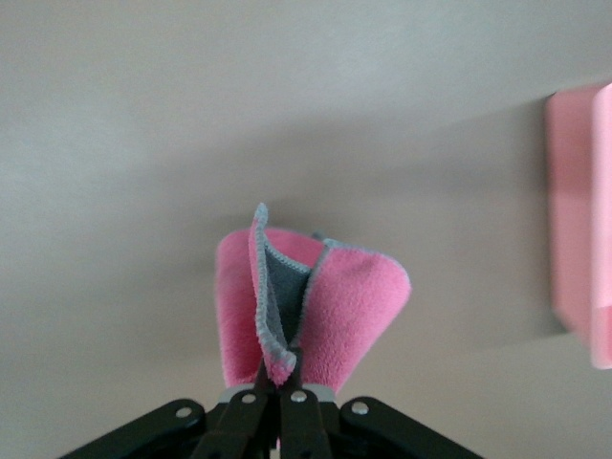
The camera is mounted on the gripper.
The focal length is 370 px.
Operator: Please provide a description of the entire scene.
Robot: A black gripper at the bottom of the view holds a folded pink and grey cloth above a plain, light grey surface. Part of a pink plastic object, which resembles a bin or tray, is visible at the right edge. Soft shadows fall across the surface.
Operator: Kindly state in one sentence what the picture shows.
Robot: The picture shows a black gripper grasping a soft, folded piece of fabric over a pale surface, with a pink plastic item partly in view at the right.
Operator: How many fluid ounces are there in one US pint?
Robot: 16 US fluid ounces.
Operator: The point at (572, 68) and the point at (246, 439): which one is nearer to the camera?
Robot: The point at (246, 439)
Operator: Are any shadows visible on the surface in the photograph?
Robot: Yes, soft shadows are visible.
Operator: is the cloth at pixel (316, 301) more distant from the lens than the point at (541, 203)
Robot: No
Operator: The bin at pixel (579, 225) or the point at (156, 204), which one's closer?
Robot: The bin at pixel (579, 225)
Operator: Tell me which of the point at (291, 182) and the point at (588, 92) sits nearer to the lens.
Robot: The point at (588, 92)
